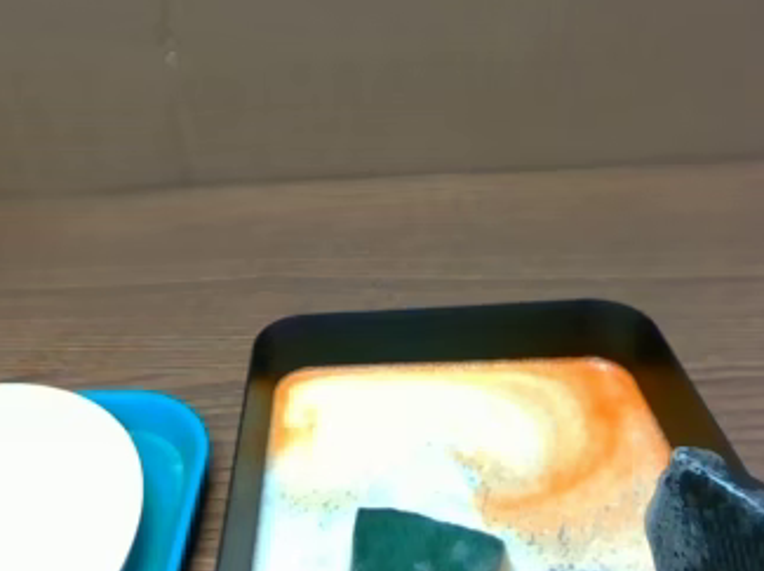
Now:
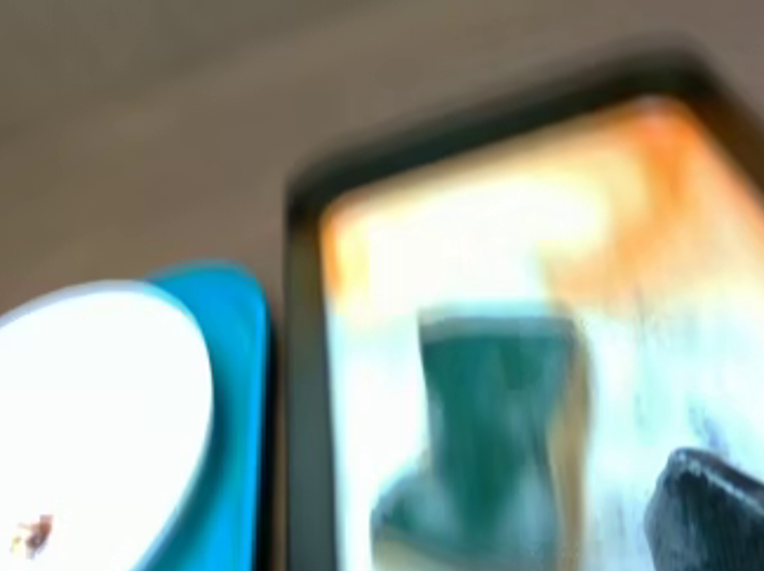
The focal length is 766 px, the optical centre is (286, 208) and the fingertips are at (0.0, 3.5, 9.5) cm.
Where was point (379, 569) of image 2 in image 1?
out of view
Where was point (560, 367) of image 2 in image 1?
out of view
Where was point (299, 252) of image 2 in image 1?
[254, 405]
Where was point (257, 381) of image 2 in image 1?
[186, 521]
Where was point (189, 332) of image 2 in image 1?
[128, 452]
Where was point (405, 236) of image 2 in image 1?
[355, 415]
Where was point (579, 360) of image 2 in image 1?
out of view
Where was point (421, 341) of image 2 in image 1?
[357, 524]
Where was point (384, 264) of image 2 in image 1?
[329, 438]
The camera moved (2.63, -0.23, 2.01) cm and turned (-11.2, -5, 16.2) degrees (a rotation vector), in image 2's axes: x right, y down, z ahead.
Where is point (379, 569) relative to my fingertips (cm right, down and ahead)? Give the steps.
Same point in image 1: out of view, so can't triangulate
Depth by eye: about 23.1 cm
Right of the camera = (x - centre x) * depth / focal length = (379 - 286) * 23.1 / 766 = 2.8 cm
Down from the camera = (y - centre y) * depth / focal length = (569 - 208) * 23.1 / 766 = 10.9 cm
From the fingertips = (right, down, depth) - fingertips = (2.8, 10.9, 23.1) - (0.0, 3.5, 9.5) = (2.8, 7.4, 13.6) cm
Would the fingertips close on that exact spot? no
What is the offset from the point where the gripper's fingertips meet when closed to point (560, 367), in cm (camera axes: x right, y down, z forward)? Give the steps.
Same point in image 1: out of view, so can't triangulate
Depth by eye: about 24.1 cm
Right of the camera = (x - centre x) * depth / focal length = (560 - 286) * 24.1 / 766 = 8.6 cm
Down from the camera = (y - centre y) * depth / focal length = (367 - 208) * 24.1 / 766 = 5.0 cm
From the fingertips = (right, down, depth) - fingertips = (8.6, 5.0, 24.1) - (0.0, 3.5, 9.5) = (8.6, 1.5, 14.6) cm
Would the fingertips close on that exact spot? no
